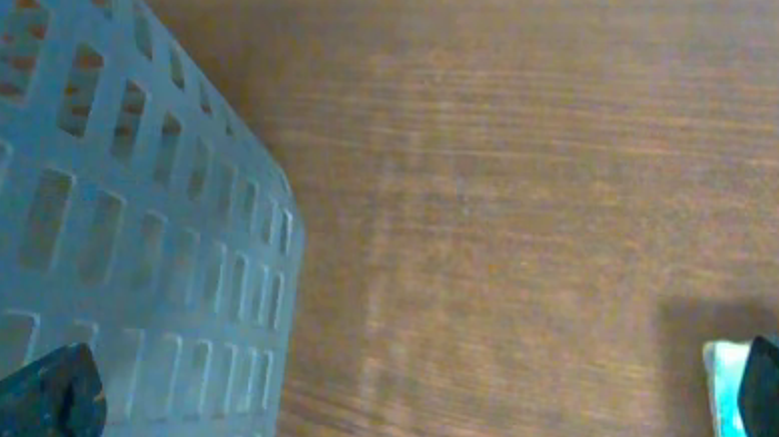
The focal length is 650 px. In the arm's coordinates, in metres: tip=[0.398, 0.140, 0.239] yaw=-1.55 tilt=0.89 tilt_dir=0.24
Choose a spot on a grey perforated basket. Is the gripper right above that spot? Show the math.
Grey perforated basket: pixel (57, 203)
Where the gripper would land: (556, 410)
Error right in the picture ≈ -0.104 m
Error up in the picture ≈ 0.044 m
Picture right, in the arm's axes = (cos(yaw), sin(yaw)) = (cos(-1.55), sin(-1.55)) = (0.021, -1.000)
Picture up, in the arm's axes = (-sin(yaw), cos(yaw)) = (1.000, 0.021)
Move = error right * picture right + error up * picture up = -0.104 * (0.021, -1.000) + 0.044 * (1.000, 0.021) = (0.042, 0.105) m
Goal = tip + move = (0.398, 0.140) + (0.042, 0.105) = (0.440, 0.245) m
Distance to move = sqrt(0.042^2 + 0.105^2) = 0.113 m
Lined up (within 0.02 m)? 0.113 >= 0.02, so no
